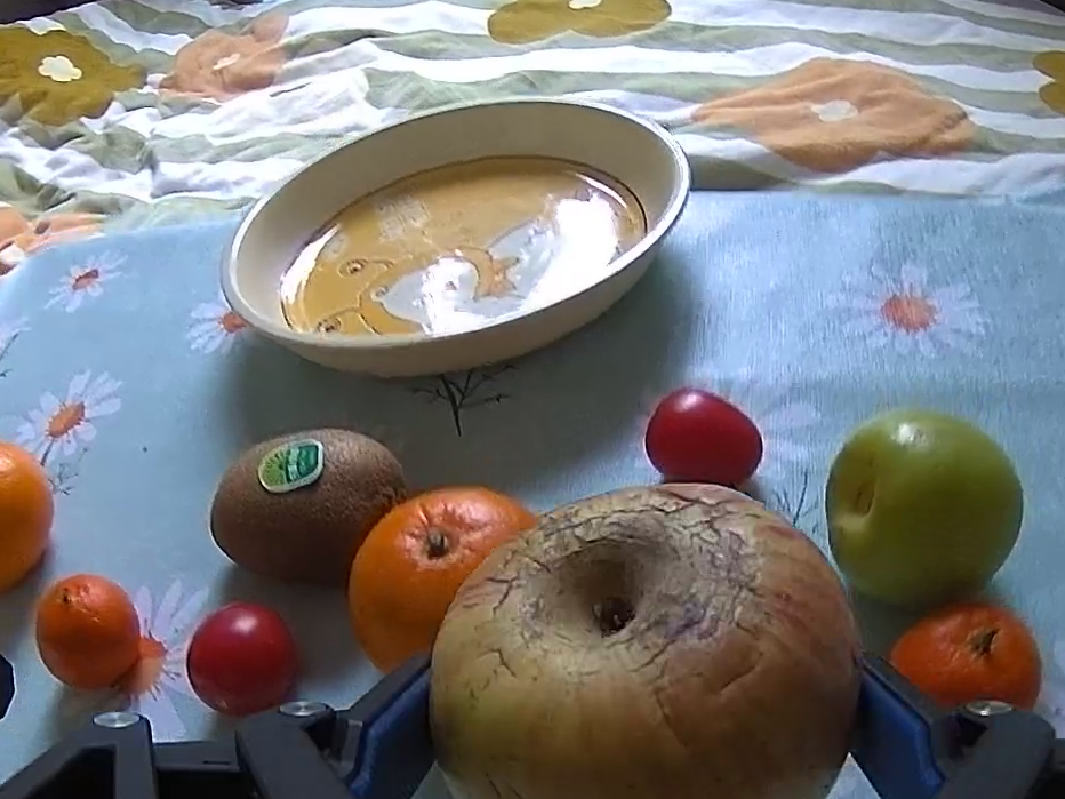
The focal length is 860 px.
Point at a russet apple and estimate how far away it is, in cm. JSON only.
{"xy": [646, 676], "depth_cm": 10.2}
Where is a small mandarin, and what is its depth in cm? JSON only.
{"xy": [88, 630], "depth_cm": 21.7}
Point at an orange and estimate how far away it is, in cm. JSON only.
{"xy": [429, 573], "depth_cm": 20.1}
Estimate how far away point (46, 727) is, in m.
0.219
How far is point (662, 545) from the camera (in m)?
0.119
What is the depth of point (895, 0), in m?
1.061
